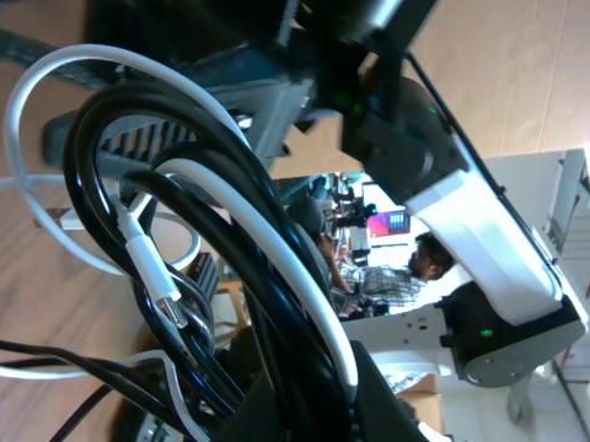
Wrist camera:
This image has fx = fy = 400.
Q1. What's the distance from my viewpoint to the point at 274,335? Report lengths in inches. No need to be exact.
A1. 3 in

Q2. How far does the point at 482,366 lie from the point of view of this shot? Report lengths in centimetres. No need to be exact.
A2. 36 cm

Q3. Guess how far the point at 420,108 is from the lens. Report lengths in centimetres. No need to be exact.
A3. 25 cm

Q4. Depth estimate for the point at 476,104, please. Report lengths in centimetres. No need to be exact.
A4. 81 cm

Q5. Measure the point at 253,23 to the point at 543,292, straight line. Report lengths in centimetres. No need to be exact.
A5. 31 cm

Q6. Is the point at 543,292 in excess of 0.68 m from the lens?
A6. no

